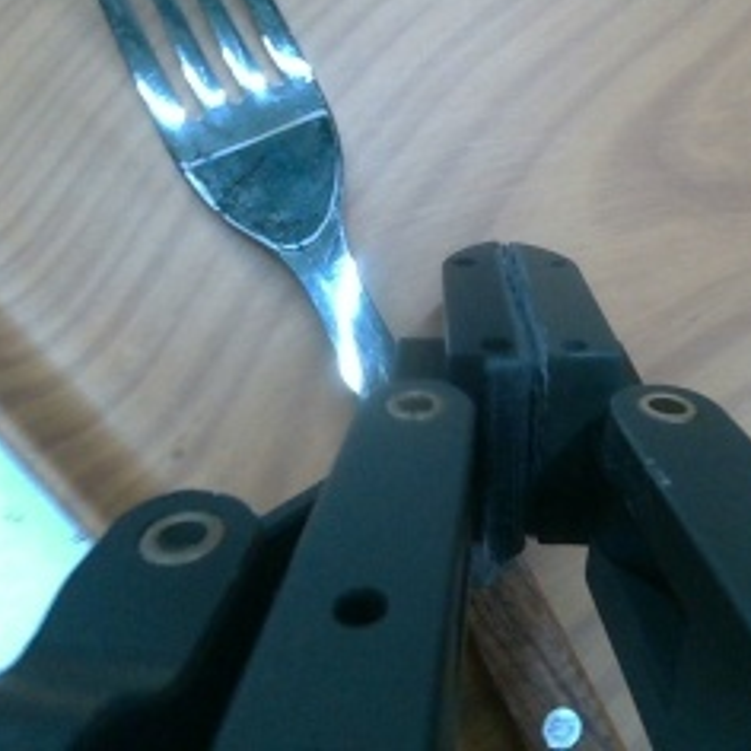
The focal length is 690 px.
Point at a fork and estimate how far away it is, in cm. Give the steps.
Pixel: (249, 135)
Endpoints: (208, 202), (339, 137)
Size in the image = √((339 − 208)² + (202 − 137)²) = 146 px
Physical size ≈ 2.2 cm
Depth = focal length × physical size / size in the image = 690 × 2.2 / 146 = 10.4 cm
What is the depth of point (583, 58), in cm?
11.4
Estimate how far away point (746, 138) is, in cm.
11.9
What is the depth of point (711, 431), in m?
0.07
